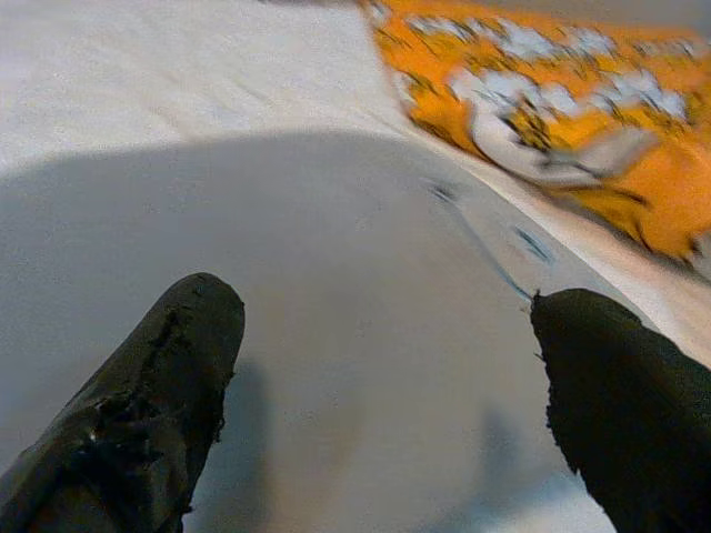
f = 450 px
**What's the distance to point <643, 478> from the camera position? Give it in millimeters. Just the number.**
67

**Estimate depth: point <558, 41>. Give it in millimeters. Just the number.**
876

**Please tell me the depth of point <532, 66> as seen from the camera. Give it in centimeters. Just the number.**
75.8

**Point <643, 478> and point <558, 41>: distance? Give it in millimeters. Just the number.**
1002

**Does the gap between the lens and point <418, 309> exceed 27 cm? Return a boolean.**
false

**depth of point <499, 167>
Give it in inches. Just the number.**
18.5

